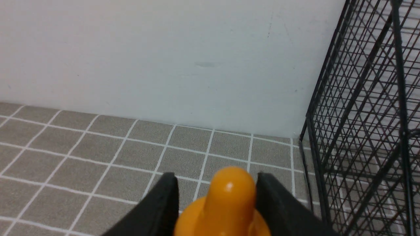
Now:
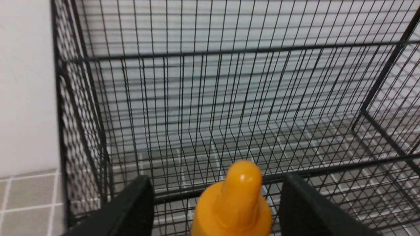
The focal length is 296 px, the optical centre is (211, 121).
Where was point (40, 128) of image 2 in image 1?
[264, 92]
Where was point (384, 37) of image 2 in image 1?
out of view
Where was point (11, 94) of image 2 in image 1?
[262, 53]
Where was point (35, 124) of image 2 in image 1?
[263, 86]
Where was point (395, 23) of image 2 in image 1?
out of view
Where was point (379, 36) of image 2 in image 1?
out of view
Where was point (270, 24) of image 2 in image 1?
out of view
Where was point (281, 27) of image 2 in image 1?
out of view
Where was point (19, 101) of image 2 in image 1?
[264, 60]
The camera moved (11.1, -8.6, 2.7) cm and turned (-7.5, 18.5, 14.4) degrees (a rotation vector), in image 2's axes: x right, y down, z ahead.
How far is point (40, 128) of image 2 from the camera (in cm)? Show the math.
In image 1: (264, 92)
Lens distortion: small
Corrected for the turn = (264, 92) rotated by (7.5, -18.5, -14.4) degrees = (154, 52)
Parallax in x = 154 − 40 = 114 px
Pixels from centre = 154 − 211 = -57 px
Depth = (focal length × move right − pixels from centre × move ahead) / parallax = (296 × 11.1 − (-57) × 2.7) / 114 = (3285.6 − (-153.9)) / 114 = 3439.5 / 114 = 30.2 cm
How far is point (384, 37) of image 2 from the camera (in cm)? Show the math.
In image 1: out of view, so can't triangulate
Depth by eye ≈ 34.9 cm
